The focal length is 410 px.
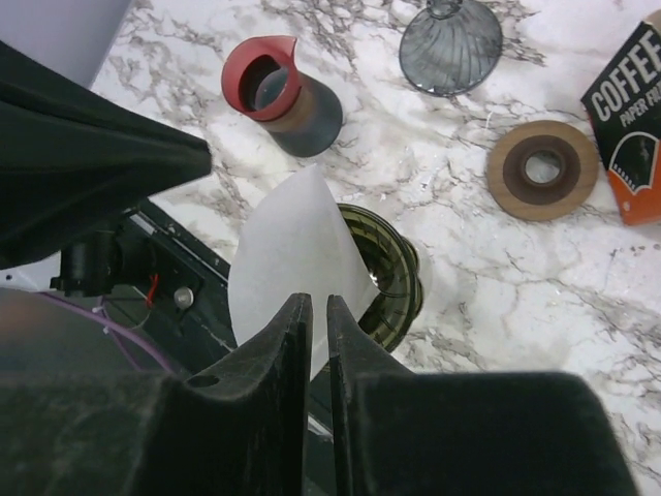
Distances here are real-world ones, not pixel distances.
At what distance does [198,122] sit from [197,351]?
1.008 ft

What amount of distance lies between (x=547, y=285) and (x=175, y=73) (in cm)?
54.5

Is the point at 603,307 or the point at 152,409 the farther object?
the point at 603,307

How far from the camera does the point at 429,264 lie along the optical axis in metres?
0.442

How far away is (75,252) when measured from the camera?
16.74 inches

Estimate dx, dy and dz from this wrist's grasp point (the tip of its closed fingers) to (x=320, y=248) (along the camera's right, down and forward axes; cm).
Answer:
(-0.1, -2.1, 7.1)

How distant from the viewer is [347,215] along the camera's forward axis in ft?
0.871

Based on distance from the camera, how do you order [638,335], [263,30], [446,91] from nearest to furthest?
[638,335] < [446,91] < [263,30]

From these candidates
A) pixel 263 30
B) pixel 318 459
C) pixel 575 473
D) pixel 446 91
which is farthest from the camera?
pixel 263 30

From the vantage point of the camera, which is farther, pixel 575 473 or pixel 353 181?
pixel 353 181

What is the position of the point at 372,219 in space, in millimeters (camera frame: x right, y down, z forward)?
(24, -20, 254)

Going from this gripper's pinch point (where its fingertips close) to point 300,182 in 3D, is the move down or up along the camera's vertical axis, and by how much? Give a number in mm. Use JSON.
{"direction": "up", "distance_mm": 57}

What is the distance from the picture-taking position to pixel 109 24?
630mm

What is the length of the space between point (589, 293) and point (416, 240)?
0.577 ft

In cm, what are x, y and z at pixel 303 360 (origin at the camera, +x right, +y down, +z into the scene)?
(-0.9, 3.3, 12.3)

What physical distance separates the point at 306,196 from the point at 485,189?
27.1 cm

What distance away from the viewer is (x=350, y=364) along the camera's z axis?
82mm

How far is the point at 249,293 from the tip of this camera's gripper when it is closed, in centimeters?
9.1

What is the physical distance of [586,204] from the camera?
0.395 m

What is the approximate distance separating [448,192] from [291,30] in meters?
0.286

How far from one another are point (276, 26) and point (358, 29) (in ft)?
0.367

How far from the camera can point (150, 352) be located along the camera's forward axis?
0.552m

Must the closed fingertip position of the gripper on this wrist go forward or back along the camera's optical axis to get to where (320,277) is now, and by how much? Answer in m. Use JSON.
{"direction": "forward", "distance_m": 0.073}

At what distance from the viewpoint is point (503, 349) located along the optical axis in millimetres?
415

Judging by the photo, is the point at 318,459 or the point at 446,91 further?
the point at 318,459

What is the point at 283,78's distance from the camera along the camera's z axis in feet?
1.409

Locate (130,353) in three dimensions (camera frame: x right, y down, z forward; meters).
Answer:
(-0.286, 0.145, 0.567)
